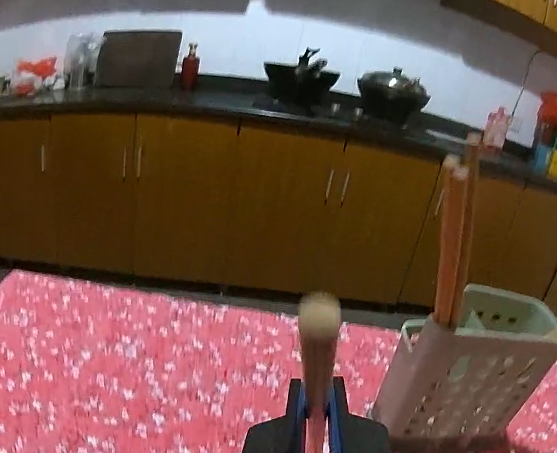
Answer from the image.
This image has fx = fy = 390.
Q1. Estimate the camera's range to point 544,168. Give it in cm. A rough figure will do.
A1. 171

Q2. What distance is there between point 204,281 and point 544,168 in cm? A rough figure will do.
A2. 182

Q3. Order the holder seen at 469,381 and point 94,362 by distance to the camera: which is closest?
A3. holder seen at 469,381

Q4. Measure how far the holder seen at 469,381 and point 18,82 are from each other. Give it in cm. A rough figure will do.
A4. 217

Q5. Point 139,125 and point 204,281: which is further from the camera?
A5. point 204,281

Q6. how far away is point 18,82 from the camera in this shot
Give it in cm. A rough figure will do.
A6. 156

Q7. Depth of point 372,309 from the viewer in cm? A rough figure will do.
A7. 164

